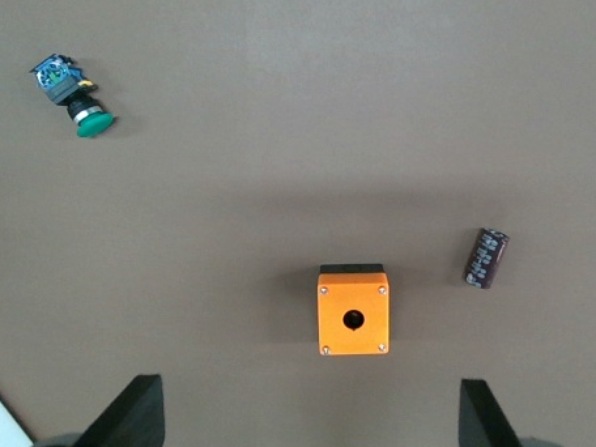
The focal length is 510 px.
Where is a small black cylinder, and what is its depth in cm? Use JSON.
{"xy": [488, 256], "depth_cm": 54.1}
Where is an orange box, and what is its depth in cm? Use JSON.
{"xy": [354, 335], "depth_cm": 52.0}
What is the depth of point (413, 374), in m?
0.600
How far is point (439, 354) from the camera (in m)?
0.595
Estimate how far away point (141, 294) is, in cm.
57.1
